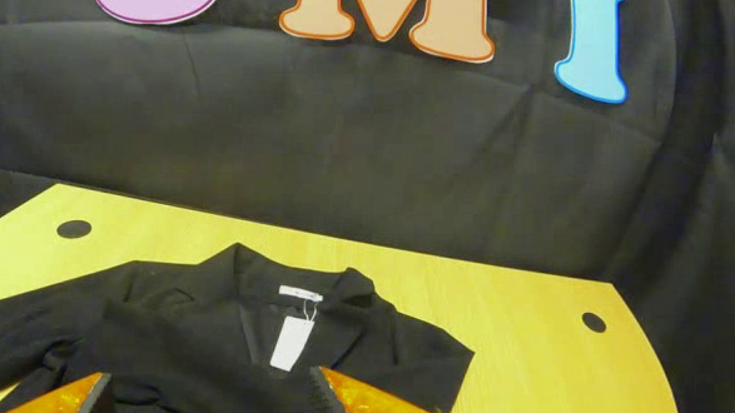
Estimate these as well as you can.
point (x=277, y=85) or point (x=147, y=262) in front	point (x=147, y=262)
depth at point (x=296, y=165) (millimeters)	689
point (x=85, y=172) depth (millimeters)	657
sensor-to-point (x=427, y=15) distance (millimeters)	609
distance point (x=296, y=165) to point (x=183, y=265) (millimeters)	289
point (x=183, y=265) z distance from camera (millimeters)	478
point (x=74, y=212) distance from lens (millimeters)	559
